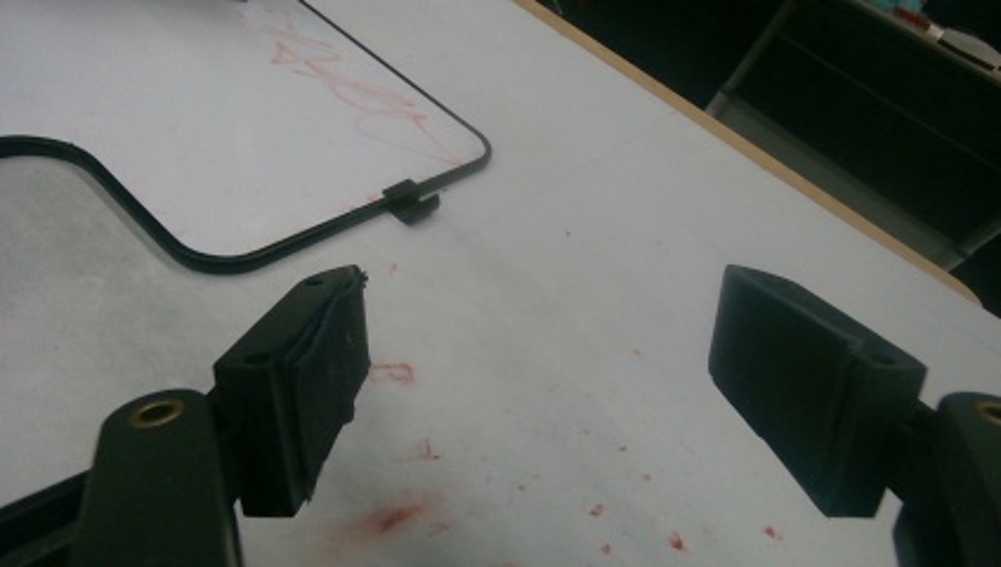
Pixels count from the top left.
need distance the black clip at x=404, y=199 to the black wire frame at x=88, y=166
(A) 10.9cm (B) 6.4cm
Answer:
A
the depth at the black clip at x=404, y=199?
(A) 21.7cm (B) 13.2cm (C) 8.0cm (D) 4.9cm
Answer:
A
